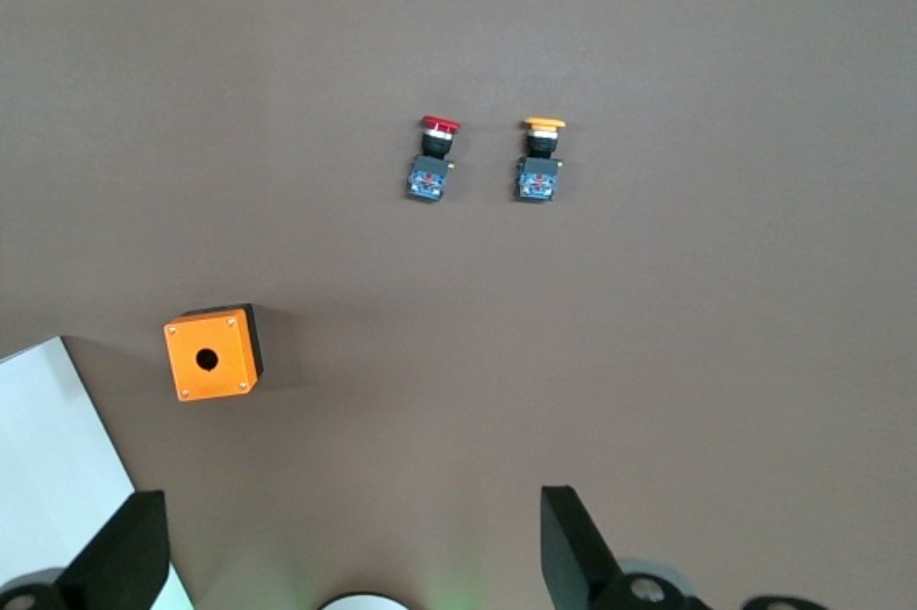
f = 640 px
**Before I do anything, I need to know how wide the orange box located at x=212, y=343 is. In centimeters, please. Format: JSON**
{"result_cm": 8.4}

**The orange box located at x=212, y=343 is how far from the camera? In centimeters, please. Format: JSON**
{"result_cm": 60.5}

